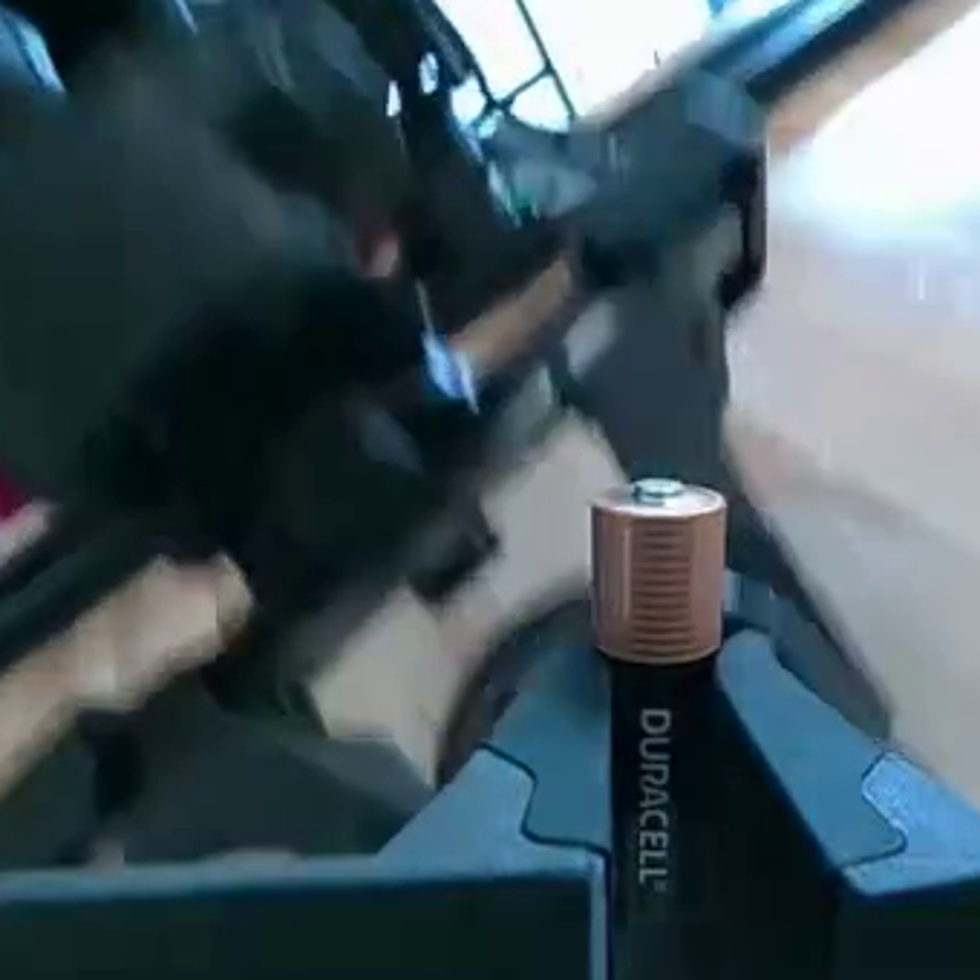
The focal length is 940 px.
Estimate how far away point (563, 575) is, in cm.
25.8
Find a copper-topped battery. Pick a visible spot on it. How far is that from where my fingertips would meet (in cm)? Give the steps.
Where the fingertips would meet: at (676, 680), depth: about 10.9 cm
Copper-topped battery: at (658, 517), depth: about 9.3 cm
Ahead = object depth - fingertip depth = 9.3 - 10.9 = -1.6 cm
Right of the fingertips: about -0.3 cm
Down from the fingertips: about -1.9 cm
Distance = sqrt(ahead^2 + right^2 + down^2) = sqrt((-1.6)^2 + (-0.3)^2 + (-1.9)^2) = 2.5 cm
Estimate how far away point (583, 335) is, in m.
0.159
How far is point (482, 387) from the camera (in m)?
0.171
